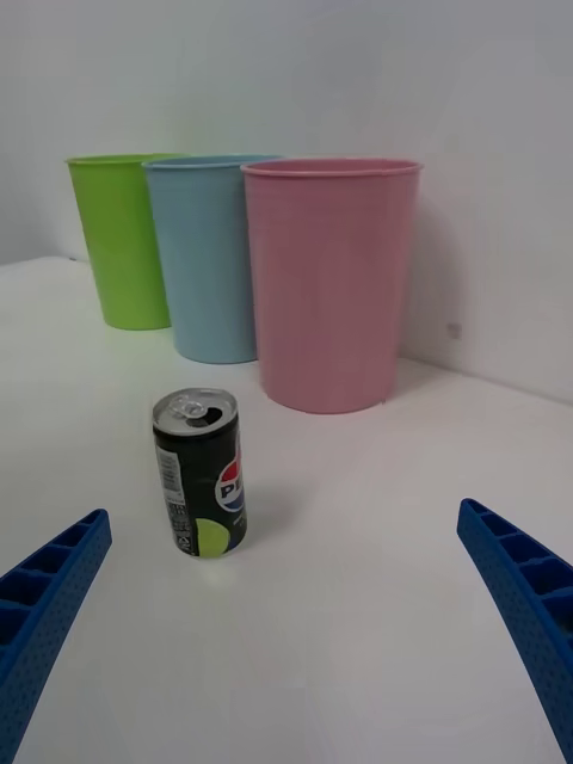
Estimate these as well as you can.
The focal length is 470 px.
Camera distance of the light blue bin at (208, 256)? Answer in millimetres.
507 millimetres
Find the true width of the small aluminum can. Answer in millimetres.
51 millimetres
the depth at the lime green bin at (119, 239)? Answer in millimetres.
610 millimetres
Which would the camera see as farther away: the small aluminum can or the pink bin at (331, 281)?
the pink bin
